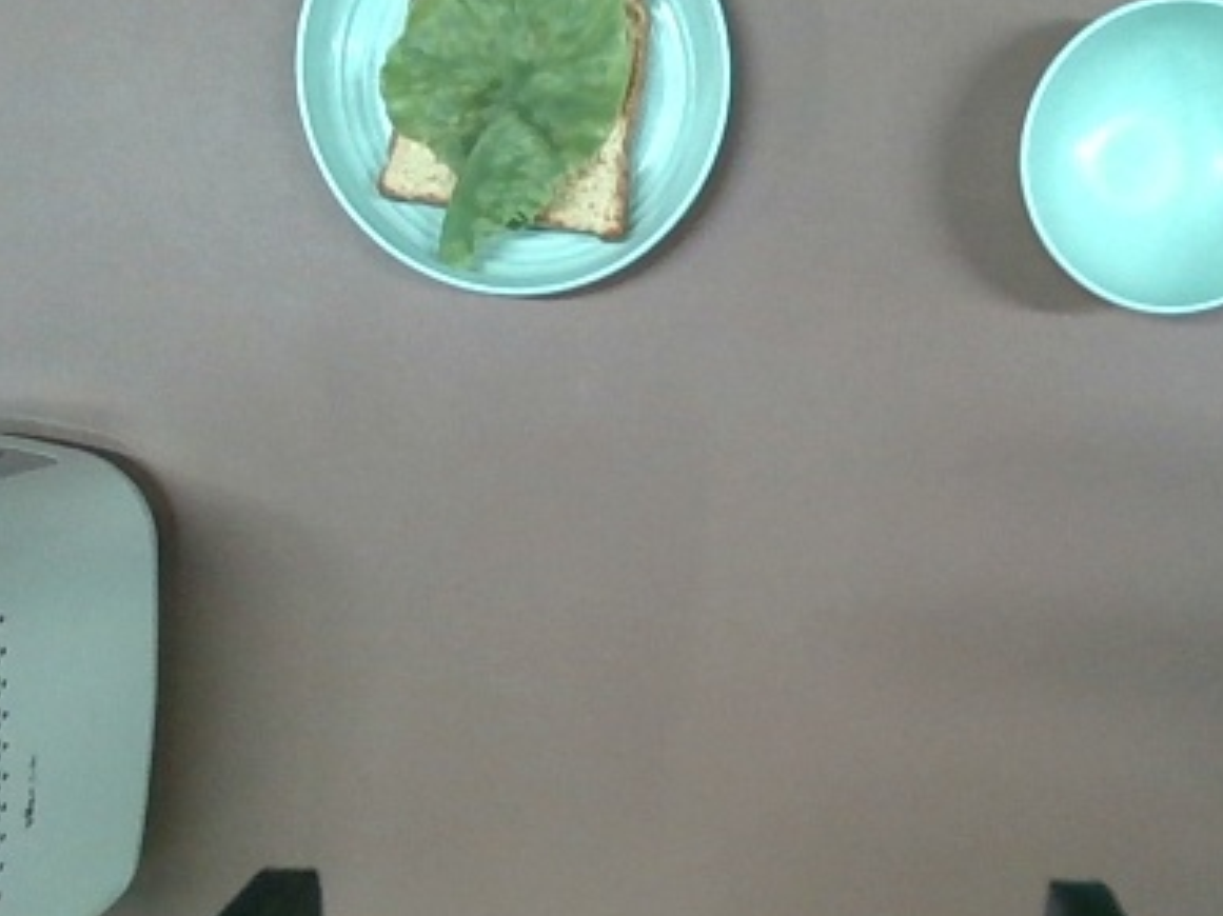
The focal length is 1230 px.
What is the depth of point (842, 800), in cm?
63.2
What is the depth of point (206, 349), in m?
0.605
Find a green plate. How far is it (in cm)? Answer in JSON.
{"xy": [355, 4], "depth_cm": 56.6}
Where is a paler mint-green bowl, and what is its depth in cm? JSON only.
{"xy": [1177, 146], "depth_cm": 56.9}
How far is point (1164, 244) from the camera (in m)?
0.571
